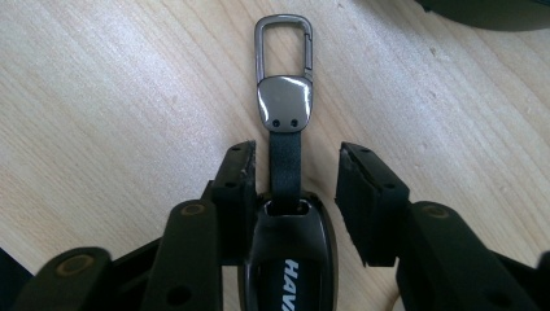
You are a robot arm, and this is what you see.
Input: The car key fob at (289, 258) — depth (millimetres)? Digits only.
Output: 88
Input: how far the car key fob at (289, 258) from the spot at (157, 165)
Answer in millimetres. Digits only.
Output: 67
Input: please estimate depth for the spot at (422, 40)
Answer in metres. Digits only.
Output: 0.108
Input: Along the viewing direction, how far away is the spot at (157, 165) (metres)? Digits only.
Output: 0.117
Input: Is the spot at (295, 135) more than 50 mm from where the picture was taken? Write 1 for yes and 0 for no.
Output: 1
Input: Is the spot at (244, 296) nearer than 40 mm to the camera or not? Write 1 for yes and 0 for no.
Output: 0
